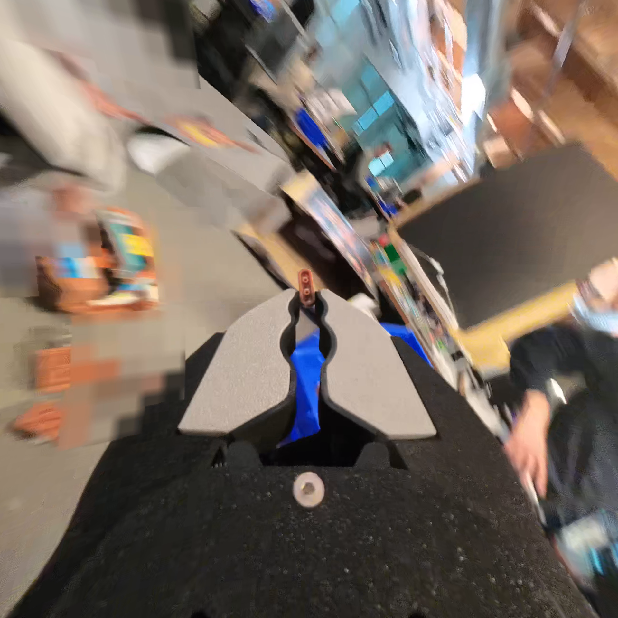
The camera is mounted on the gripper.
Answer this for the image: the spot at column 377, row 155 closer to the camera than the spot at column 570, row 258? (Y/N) N
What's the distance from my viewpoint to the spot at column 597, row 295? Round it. 4.1 meters
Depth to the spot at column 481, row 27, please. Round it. 2.8 meters
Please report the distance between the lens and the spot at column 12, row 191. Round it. 0.1 meters
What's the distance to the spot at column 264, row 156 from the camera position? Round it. 0.4 meters
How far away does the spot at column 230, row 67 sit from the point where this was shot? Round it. 1.8 meters
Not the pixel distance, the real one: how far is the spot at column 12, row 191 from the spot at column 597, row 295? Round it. 6.2 meters
